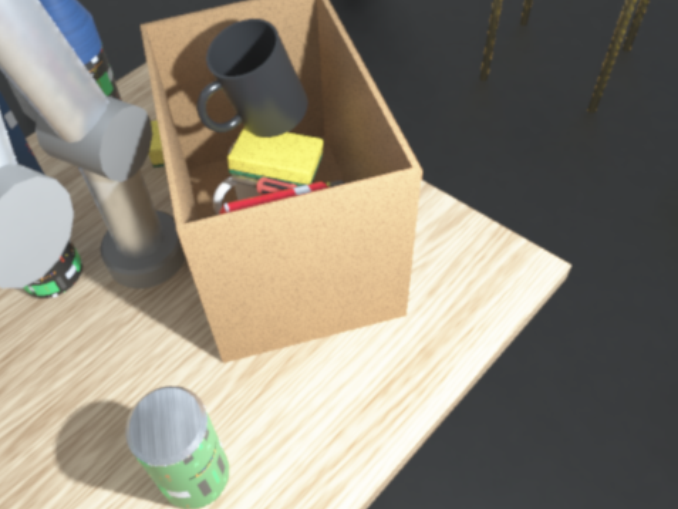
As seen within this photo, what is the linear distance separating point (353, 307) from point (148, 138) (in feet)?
0.864

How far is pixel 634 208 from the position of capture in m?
2.008

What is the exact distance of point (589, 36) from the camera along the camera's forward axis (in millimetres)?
2520

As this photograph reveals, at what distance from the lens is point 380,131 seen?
1.944 feet

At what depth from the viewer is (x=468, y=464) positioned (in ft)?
5.106

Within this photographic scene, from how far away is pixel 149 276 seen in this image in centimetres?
70.7

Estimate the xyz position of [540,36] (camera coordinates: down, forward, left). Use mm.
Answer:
(-834, 2532, -762)

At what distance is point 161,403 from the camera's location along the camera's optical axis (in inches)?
20.11

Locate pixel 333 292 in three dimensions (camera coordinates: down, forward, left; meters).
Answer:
(0.036, 0.622, 0.007)

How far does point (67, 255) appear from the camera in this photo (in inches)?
27.41

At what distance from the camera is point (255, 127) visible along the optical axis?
0.678m

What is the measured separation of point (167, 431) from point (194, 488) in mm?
70

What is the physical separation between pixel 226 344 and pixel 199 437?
0.154 meters

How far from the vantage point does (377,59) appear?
2.489m

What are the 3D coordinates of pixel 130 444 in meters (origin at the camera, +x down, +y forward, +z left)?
(0.148, 0.493, 0.163)
